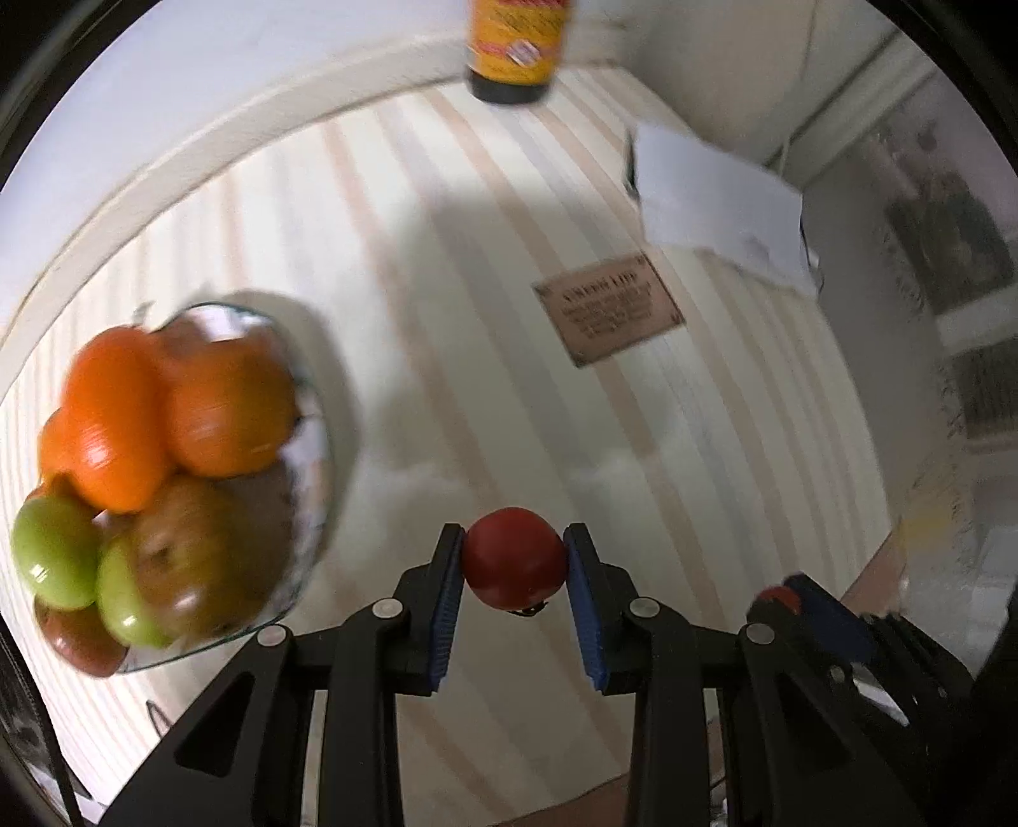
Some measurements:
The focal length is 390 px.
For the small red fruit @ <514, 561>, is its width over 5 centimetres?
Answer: no
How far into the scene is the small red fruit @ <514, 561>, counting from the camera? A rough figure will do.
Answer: 10 centimetres
